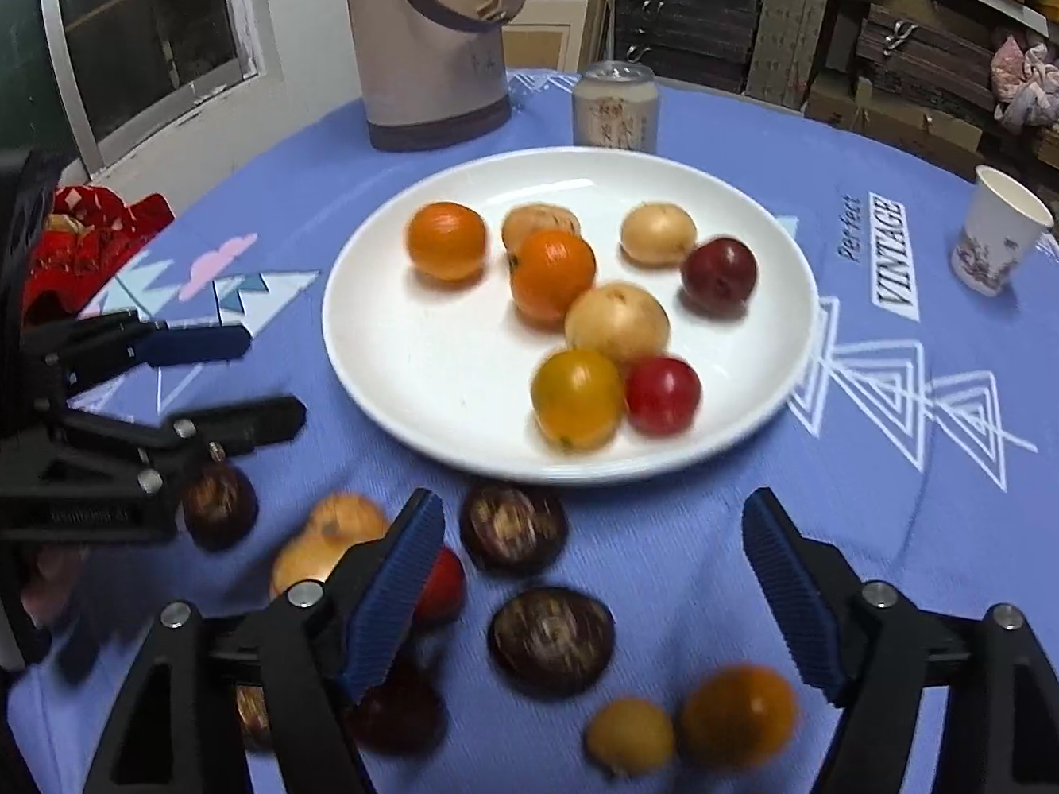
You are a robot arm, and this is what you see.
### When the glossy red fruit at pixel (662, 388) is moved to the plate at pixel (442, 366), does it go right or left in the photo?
Left.

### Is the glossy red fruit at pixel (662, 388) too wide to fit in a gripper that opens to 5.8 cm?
No.

